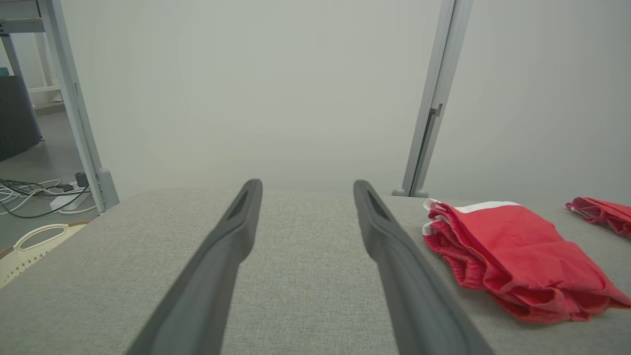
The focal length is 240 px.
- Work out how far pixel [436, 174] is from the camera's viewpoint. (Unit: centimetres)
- around 74.4 centimetres
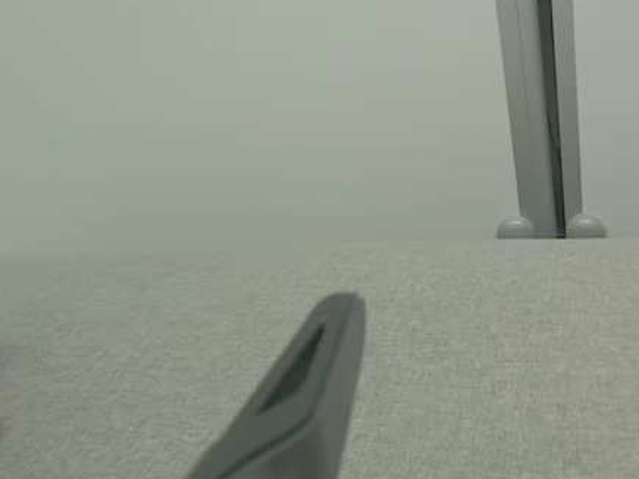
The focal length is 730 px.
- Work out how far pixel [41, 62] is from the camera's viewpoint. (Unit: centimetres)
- around 86.2 centimetres
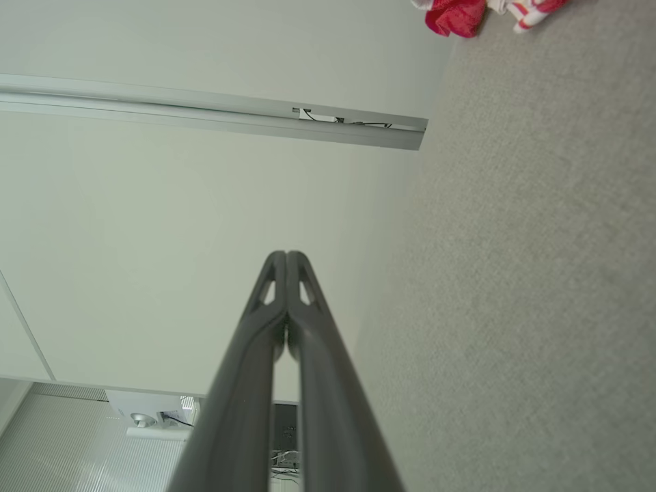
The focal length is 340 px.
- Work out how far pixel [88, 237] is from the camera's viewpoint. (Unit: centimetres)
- around 76.3 centimetres
